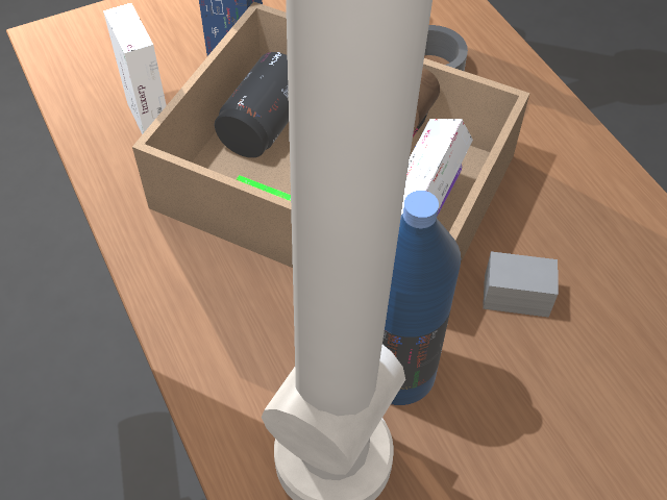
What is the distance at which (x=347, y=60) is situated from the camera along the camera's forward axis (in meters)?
0.427

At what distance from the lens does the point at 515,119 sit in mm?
1080

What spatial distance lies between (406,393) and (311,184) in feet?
1.624

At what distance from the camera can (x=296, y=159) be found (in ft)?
1.690

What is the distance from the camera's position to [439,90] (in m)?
1.141

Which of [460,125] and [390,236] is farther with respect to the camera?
[460,125]

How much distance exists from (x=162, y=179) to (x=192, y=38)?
1.168 ft

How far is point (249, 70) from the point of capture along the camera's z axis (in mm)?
1252

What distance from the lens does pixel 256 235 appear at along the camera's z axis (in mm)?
1075

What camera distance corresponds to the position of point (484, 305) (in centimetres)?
105.5

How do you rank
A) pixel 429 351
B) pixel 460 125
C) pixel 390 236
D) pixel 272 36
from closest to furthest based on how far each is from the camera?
pixel 390 236, pixel 429 351, pixel 460 125, pixel 272 36

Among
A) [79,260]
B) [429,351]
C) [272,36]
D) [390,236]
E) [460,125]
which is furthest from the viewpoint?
[79,260]

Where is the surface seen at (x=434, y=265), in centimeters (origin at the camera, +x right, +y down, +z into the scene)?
(9.1, 1.4, 78.6)

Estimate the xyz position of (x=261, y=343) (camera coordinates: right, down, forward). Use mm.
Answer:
(-86, 110, 1032)

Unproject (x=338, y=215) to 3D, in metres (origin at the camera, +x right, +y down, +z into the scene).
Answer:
(0.003, -0.021, 0.530)

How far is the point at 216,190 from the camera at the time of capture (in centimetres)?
103.7

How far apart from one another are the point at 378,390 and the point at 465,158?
19.36 inches

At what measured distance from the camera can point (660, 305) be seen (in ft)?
3.494

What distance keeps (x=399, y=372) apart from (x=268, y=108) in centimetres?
47.0

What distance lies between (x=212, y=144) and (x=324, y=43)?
31.75 inches

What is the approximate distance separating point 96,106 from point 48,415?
744mm

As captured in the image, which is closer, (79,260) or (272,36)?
(272,36)
